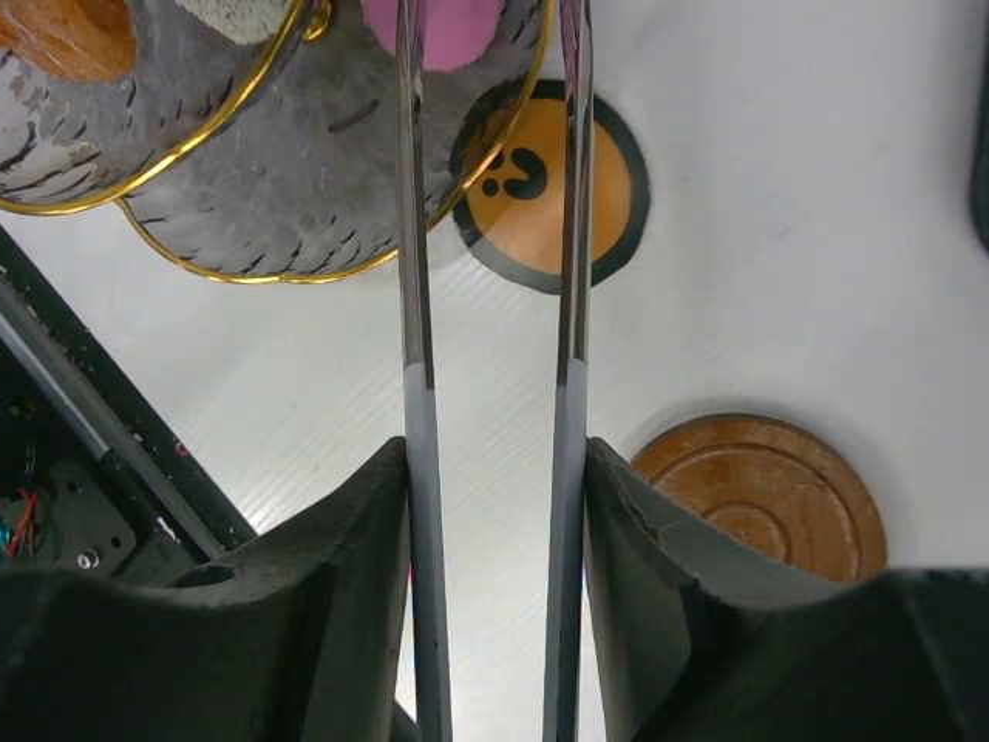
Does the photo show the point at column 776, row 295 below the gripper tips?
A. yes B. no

B

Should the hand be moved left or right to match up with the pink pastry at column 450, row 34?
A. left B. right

A

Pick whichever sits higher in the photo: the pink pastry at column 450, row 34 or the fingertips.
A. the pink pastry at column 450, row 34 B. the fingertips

A

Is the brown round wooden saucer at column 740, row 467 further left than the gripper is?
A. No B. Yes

A

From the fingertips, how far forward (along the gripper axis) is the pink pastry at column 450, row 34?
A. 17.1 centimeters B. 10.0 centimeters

A

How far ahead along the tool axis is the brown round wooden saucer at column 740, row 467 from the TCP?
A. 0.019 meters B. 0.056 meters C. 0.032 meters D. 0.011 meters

B

